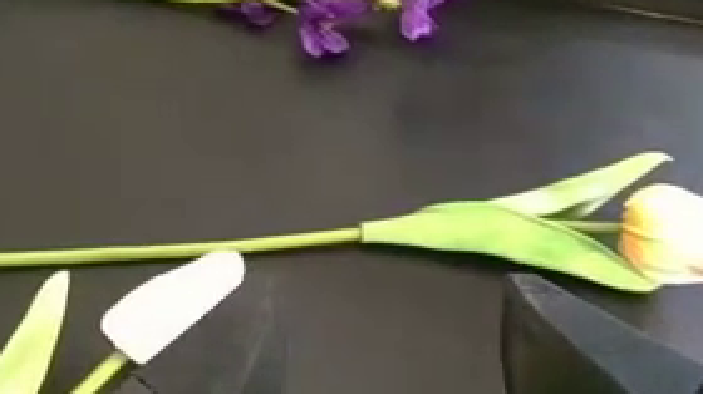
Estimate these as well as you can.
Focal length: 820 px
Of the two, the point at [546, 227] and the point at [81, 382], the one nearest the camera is the point at [81, 382].
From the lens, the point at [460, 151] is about 34.9 cm away.
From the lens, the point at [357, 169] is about 33.5 cm away.
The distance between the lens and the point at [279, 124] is 35.6 cm.
